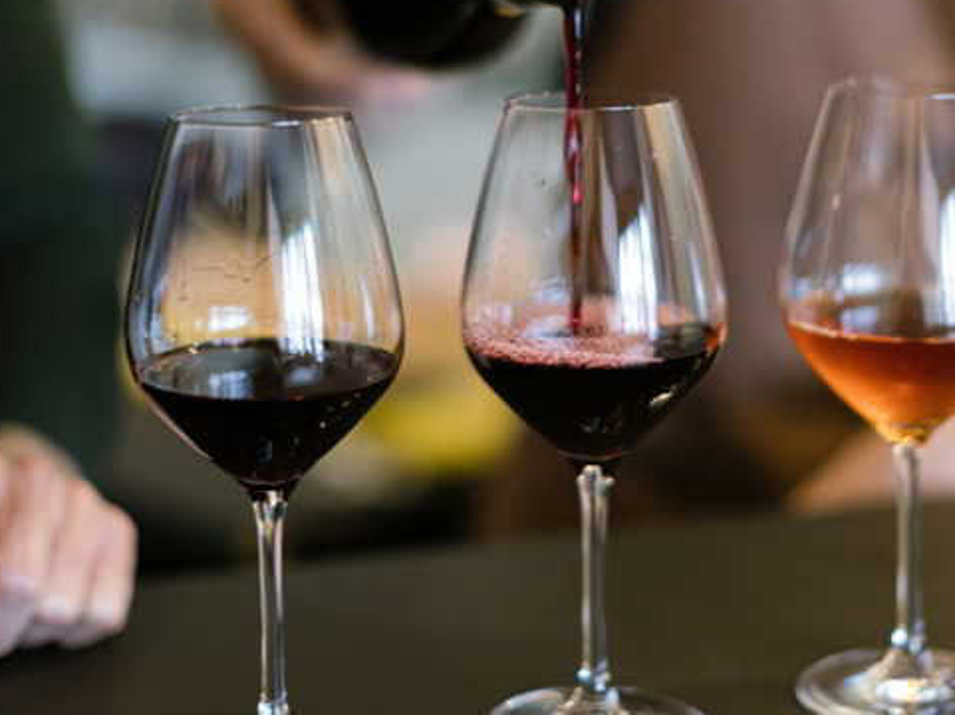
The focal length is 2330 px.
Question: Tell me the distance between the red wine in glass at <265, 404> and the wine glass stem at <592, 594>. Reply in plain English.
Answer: Looks like 12.8 cm.

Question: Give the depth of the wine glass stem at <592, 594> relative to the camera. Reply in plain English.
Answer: Maybe 77.4 cm.

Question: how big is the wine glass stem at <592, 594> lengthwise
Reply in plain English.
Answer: 8.1 cm or so.

